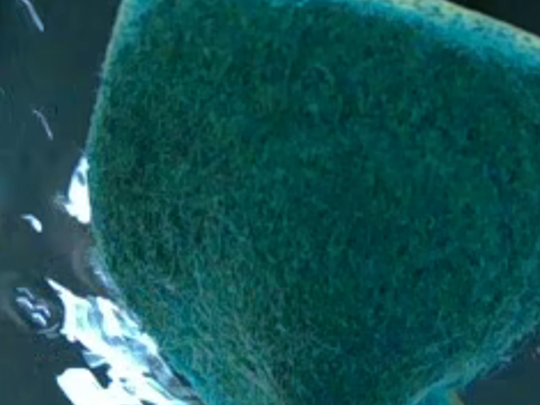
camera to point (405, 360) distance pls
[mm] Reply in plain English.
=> Point (405, 360) sits about 84 millimeters away.
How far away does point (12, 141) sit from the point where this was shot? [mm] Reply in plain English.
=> I'd estimate 177 millimeters.
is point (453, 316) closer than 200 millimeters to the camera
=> yep
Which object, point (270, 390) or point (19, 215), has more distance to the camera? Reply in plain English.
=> The more distant is point (19, 215).
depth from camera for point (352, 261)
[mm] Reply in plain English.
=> About 84 millimeters from the camera.
